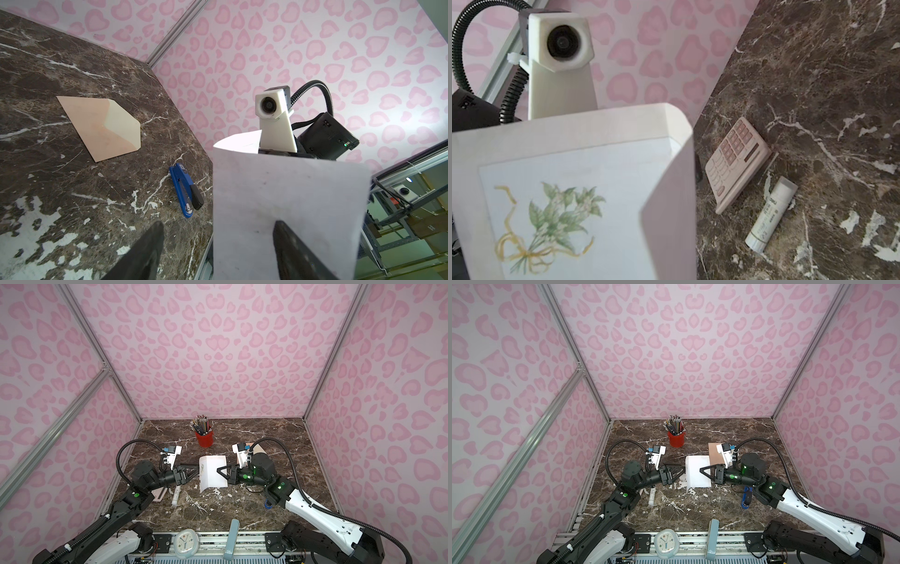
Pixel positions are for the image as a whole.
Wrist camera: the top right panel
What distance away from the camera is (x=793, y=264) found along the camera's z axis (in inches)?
14.73

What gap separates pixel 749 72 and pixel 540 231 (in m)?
0.543

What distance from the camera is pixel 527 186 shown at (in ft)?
0.406

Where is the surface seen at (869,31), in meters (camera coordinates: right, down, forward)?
(0.271, -0.142, 0.403)

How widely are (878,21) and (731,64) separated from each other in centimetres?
31.5

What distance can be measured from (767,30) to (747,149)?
0.267m

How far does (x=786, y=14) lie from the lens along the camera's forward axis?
22.64 inches

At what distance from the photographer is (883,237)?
303 millimetres

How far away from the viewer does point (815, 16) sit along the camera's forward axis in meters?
0.505

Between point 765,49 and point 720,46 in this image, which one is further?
point 720,46

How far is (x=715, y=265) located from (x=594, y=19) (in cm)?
51.2

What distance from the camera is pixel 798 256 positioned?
1.221 ft

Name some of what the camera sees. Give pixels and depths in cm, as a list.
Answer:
- pink calculator [735, 162]: 49.4 cm

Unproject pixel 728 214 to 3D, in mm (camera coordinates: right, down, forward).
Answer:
(87, 110, 502)

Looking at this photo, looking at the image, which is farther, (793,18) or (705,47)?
(705,47)

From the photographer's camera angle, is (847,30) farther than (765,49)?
No

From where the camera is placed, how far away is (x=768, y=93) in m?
0.531

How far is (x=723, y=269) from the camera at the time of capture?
0.465 m
